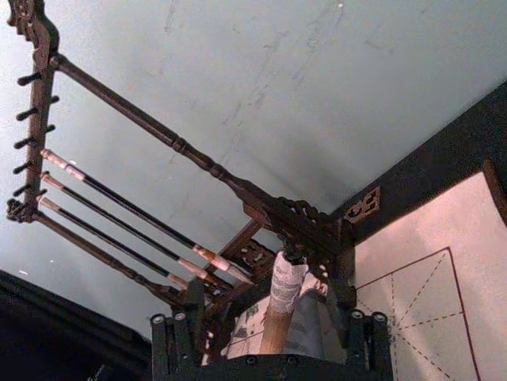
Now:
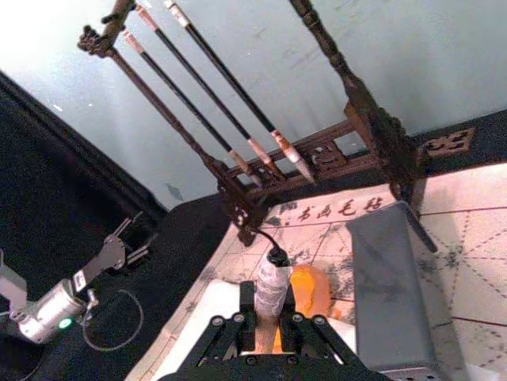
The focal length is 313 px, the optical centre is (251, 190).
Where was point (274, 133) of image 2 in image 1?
[196, 249]
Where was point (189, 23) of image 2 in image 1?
[86, 176]
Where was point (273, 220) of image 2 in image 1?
[241, 331]
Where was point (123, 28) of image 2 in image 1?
[40, 194]
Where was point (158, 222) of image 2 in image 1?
[147, 361]
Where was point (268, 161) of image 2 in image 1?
[204, 275]
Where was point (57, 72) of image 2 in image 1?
[15, 240]
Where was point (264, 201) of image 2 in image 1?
[227, 313]
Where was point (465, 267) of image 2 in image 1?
[401, 341]
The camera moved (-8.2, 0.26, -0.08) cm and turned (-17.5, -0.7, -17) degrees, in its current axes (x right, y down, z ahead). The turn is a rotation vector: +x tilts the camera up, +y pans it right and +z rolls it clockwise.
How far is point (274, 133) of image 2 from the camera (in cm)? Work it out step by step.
Same point in image 1: (196, 249)
Lens distortion: small
Corrected for the turn = (196, 249) rotated by (17.5, 0.7, 17) degrees = (199, 136)
Disparity in x = 199 − 274 = -75 px
Pixels from centre = 199 − 251 = -52 px
Depth = (focal length × move right − pixels from centre × move ahead) ÷ disparity = (313 × (-8.2) − (-52) × (-0.08)) ÷ (-75) = (-2566.6 − 4.16) ÷ (-75) = -2570.76 ÷ (-75) = 34.3 cm
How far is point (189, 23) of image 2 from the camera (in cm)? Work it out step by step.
Same point in image 1: (86, 176)
Lens distortion: small
Corrected for the turn = (86, 176) rotated by (17.5, 0.7, 17) degrees = (104, 25)
Disparity in x = 104 − 189 = -85 px
Pixels from centre = 104 − 251 = -147 px
Depth = (focal length × move right − pixels from centre × move ahead) ÷ disparity = (313 × (-8.2) − (-147) × (-0.08)) ÷ (-85) = (-2566.6 − 11.76) ÷ (-85) = -2578.36 ÷ (-85) = 30.3 cm
